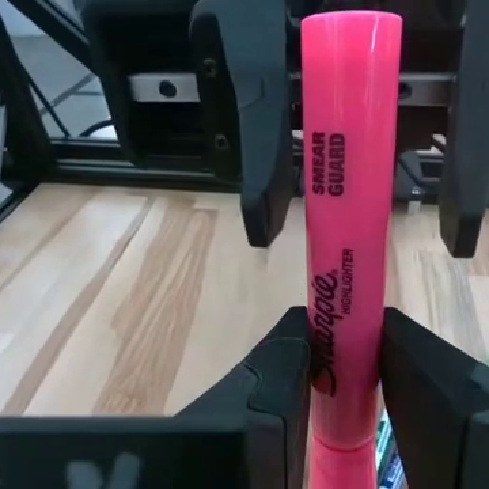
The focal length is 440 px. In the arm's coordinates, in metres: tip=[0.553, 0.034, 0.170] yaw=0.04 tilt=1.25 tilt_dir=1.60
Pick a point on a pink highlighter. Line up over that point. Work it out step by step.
Pink highlighter: at (349, 38)
Going straight down, the gripper lands at: (344, 320)
Error right in the image ~ -0.005 m
Error up in the image ~ 0.004 m
Image right, in the arm's axes = (cos(yaw), sin(yaw)) = (cos(0.04), sin(0.04)) = (0.999, 0.040)
Image up, in the arm's axes = (-sin(yaw), cos(yaw)) = (-0.040, 0.999)
Move = error right * image right + error up * image up = -0.005 * (0.999, 0.040) + 0.004 * (-0.040, 0.999) = (-0.005, 0.004) m
New position = tip + move = (0.553, 0.034) + (-0.005, 0.004) = (0.548, 0.038) m
Length of the move = sqrt((-0.005)**2 + 0.004**2) = 0.006 m
Lined up before the move (within 0.02 m)? 0.006 < 0.02, so yes
